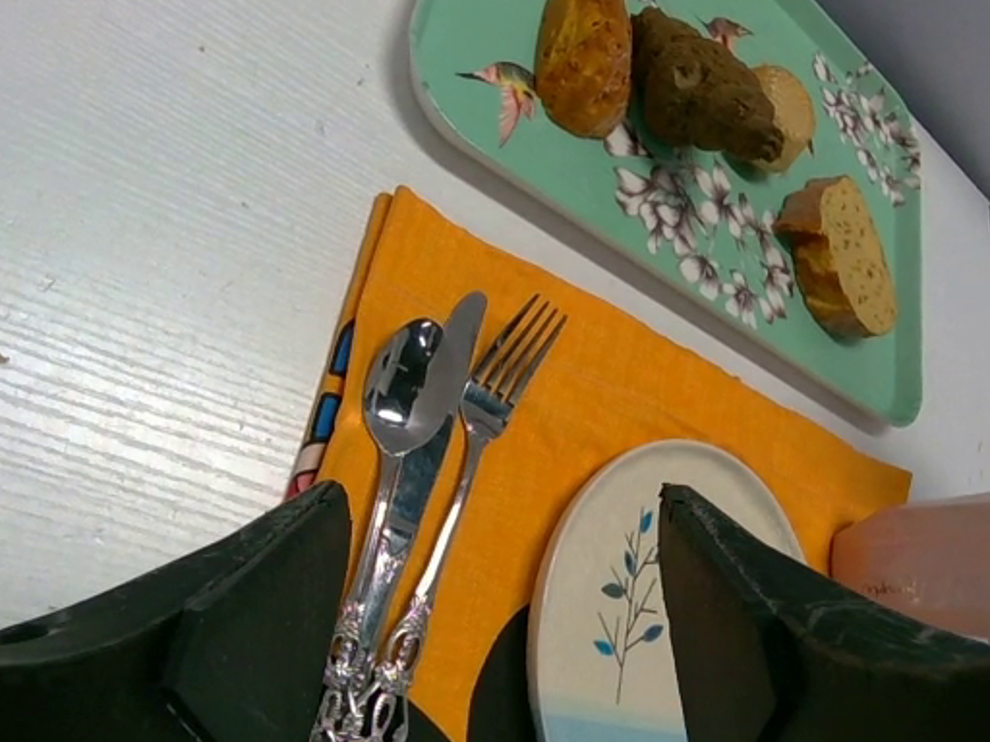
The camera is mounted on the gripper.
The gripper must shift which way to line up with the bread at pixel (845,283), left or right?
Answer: right
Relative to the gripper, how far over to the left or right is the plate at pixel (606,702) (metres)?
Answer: right by 0.040
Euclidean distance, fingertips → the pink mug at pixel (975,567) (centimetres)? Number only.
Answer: 35.1
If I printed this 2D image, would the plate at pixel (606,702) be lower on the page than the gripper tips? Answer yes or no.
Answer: Yes
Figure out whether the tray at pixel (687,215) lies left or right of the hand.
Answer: right
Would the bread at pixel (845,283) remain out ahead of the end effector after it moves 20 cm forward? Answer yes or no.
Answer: Yes
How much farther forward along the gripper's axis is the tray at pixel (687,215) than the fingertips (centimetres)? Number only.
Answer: 29.5
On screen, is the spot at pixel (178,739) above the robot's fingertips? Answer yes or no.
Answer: No
